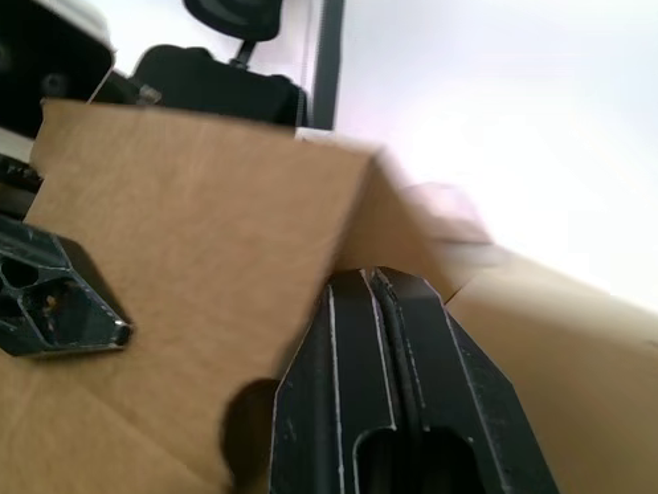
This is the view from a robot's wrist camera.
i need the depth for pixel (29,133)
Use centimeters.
Maybe 16.7 cm.
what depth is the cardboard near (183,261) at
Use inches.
4.1 in or so.
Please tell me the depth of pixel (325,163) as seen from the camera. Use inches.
The depth is 3.6 in.
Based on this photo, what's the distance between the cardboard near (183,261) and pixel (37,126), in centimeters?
Straight line: 10.2 cm.
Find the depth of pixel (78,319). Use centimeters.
Close to 10.7 cm.
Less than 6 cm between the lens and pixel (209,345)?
nope
